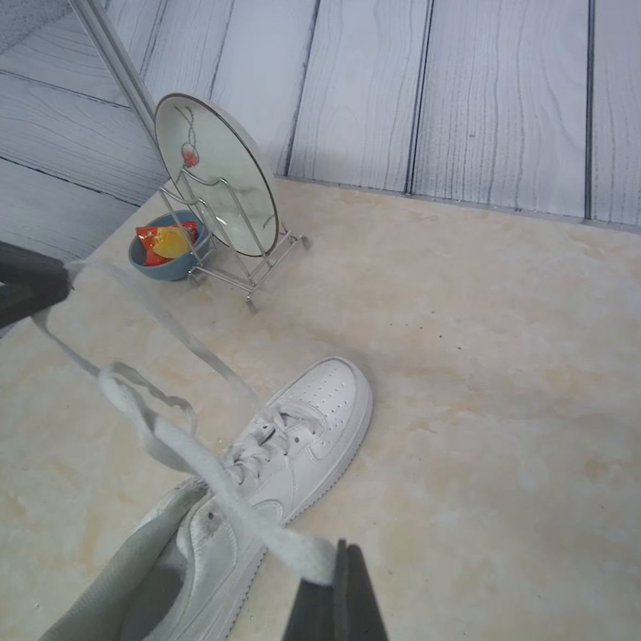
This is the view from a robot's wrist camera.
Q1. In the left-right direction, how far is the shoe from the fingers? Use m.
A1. left 0.033 m

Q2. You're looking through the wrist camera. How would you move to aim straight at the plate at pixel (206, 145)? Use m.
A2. left 0.144 m; up 0.093 m

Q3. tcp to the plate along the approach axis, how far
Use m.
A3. 0.384 m

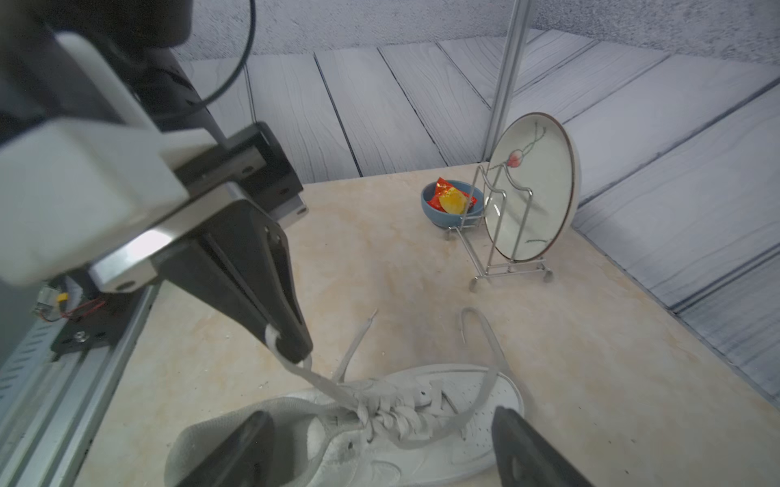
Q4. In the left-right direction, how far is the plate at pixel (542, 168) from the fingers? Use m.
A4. right 0.186 m

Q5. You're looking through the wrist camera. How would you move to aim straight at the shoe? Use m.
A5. right 0.008 m; down 0.102 m

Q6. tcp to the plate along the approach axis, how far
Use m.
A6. 0.275 m

